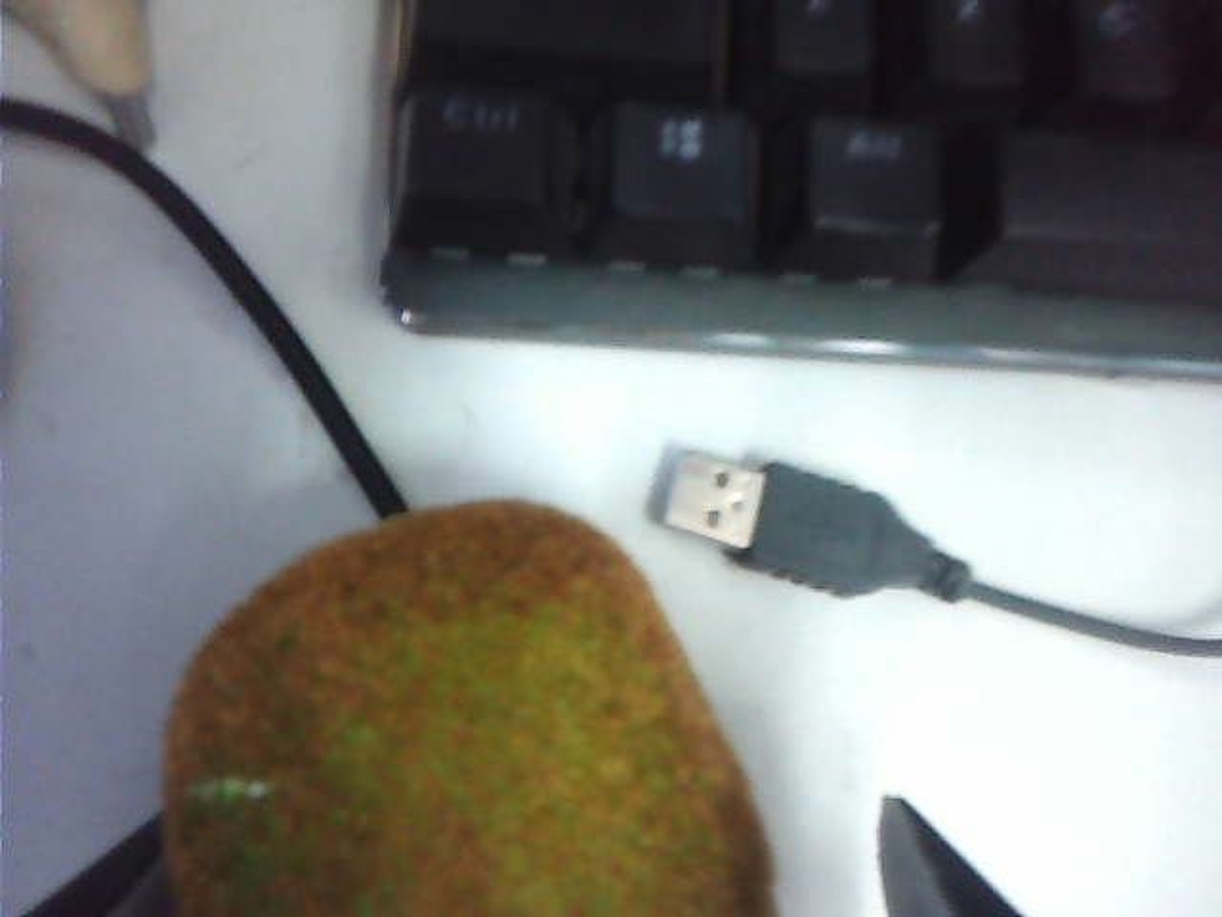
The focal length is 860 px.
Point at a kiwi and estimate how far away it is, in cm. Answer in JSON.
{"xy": [461, 717], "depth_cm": 7.8}
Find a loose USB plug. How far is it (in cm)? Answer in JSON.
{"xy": [764, 518], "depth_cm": 12.3}
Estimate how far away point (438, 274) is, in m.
0.11
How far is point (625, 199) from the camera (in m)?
0.10
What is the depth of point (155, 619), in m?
0.12
